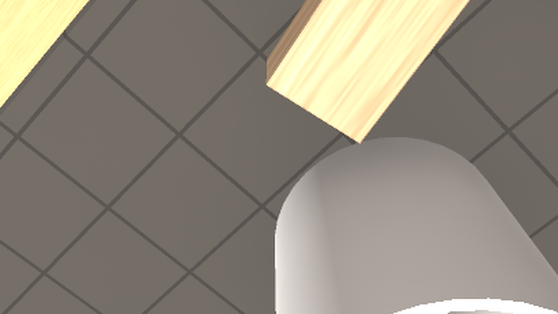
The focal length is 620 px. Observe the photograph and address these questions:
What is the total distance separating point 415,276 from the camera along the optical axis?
14.6cm

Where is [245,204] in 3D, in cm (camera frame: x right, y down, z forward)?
(-1.3, 1.8, 23.4)

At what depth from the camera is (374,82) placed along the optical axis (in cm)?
18.5

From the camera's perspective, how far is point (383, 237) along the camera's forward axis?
0.165m

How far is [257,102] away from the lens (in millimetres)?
219

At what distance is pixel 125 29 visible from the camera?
0.682 ft

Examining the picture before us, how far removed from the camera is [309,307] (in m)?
0.161

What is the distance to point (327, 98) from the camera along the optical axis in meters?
0.186

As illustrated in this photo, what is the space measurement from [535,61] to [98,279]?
182 millimetres

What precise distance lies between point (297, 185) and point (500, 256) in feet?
0.294

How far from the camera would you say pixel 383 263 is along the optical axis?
0.155 metres

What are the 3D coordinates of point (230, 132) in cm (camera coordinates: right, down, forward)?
(-1.7, -0.9, 22.3)
